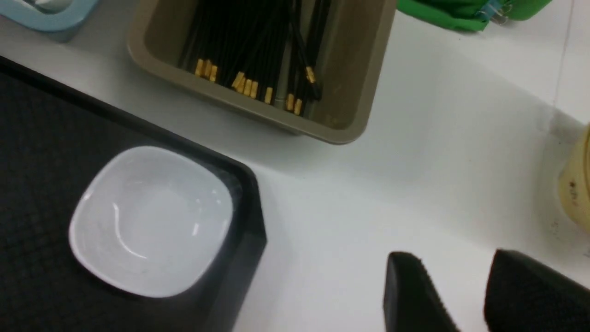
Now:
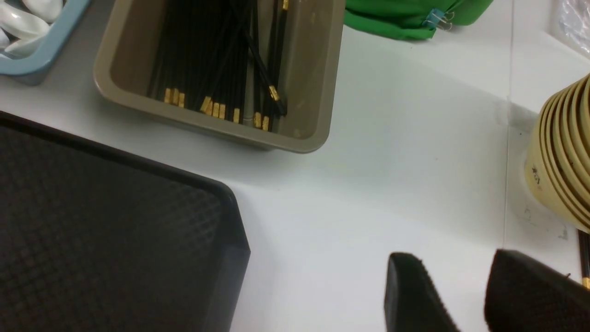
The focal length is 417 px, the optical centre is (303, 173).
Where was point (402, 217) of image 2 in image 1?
[429, 221]
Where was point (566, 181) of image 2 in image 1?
out of view
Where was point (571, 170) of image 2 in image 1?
out of view
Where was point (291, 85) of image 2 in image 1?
[329, 67]
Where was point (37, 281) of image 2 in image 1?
[46, 249]
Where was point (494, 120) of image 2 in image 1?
[538, 127]
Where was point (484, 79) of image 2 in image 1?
[533, 81]
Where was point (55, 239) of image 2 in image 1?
[68, 207]
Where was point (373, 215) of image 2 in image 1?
[399, 215]
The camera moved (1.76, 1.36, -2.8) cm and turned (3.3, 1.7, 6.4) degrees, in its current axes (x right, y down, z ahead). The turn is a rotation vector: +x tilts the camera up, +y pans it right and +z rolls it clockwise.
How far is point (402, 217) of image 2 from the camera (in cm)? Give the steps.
Match in image 1: (429, 221)
Lens distortion: small
With the camera's turn undone = (429, 221) rotated by (-3.3, -1.7, -6.4) degrees = (422, 231)
Shift in x = 422 - 402 = 20 px
Pixels from centre = 422 - 303 = 119 px
Depth = (focal length · move right - pixels from centre · move ahead) / shift = (417 · 1.76 - 119 · (-2.8)) / 20 = (733.92 - (-333.2)) / 20 = 1067.12 / 20 = 53.4 cm
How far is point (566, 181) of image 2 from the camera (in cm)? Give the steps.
Match in image 1: out of view, so can't triangulate
Depth by eye ≈ 50.3 cm
